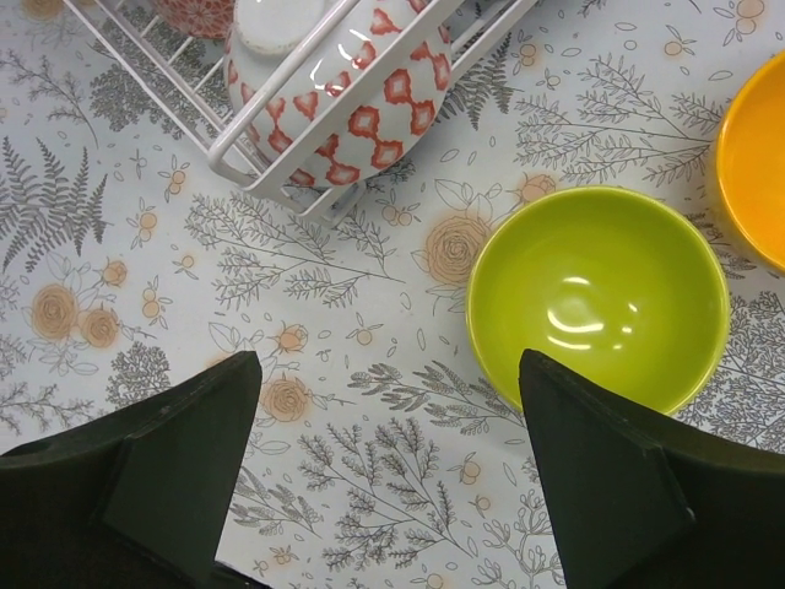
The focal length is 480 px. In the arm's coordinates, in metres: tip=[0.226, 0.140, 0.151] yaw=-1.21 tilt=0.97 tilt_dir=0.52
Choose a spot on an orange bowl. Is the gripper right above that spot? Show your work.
Orange bowl: at (751, 144)
Spot straight below the gripper: (442, 350)
Gap right in the picture ≈ 0.157 m
Gap up in the picture ≈ 0.104 m
Picture right, in the arm's axes = (cos(yaw), sin(yaw)) = (cos(-1.21), sin(-1.21)) = (0.353, -0.936)
Picture up, in the arm's axes = (-sin(yaw), cos(yaw)) = (0.936, 0.353)
Move = gap right × picture right + gap up × picture up = 0.157 × (0.353, -0.936) + 0.104 × (0.936, 0.353) = (0.153, -0.110) m
New position = tip + move = (0.226, 0.140) + (0.153, -0.110) = (0.379, 0.030) m
Length of the move = √(0.153² + (-0.110)²) = 0.188 m
Lined up (within 0.02 m)? 0.188 ≥ 0.02, so no
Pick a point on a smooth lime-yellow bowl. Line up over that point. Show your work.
Smooth lime-yellow bowl: at (597, 279)
Spot straight below the gripper: (442, 350)
Gap right in the picture ≈ 0.081 m
Gap up in the picture ≈ 0.037 m
Picture right, in the arm's axes = (cos(yaw), sin(yaw)) = (cos(-1.21), sin(-1.21)) = (0.353, -0.936)
Picture up, in the arm's axes = (-sin(yaw), cos(yaw)) = (0.936, 0.353)
Move = gap right × picture right + gap up × picture up = 0.081 × (0.353, -0.936) + 0.037 × (0.936, 0.353) = (0.063, -0.063) m
New position = tip + move = (0.226, 0.140) + (0.063, -0.063) = (0.289, 0.077) m
Length of the move = √(0.063² + (-0.063)²) = 0.089 m
Lined up before the move (within 0.02 m)? 0.089 ≥ 0.02, so no
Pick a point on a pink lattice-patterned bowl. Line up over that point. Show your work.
Pink lattice-patterned bowl: at (385, 128)
Spot straight below the gripper: (442, 350)
Gap right in the picture ≈ -0.015 m
Gap up in the picture ≈ 0.101 m
Picture right, in the arm's axes = (cos(yaw), sin(yaw)) = (cos(-1.21), sin(-1.21)) = (0.353, -0.936)
Picture up, in the arm's axes = (-sin(yaw), cos(yaw)) = (0.936, 0.353)
Move = gap right × picture right + gap up × picture up = -0.015 × (0.353, -0.936) + 0.101 × (0.936, 0.353) = (0.089, 0.050) m
New position = tip + move = (0.226, 0.140) + (0.089, 0.050) = (0.315, 0.190) m
Length of the move = √(0.089² + 0.050²) = 0.102 m
Lined up before the move (within 0.02 m)? 0.102 ≥ 0.02, so no
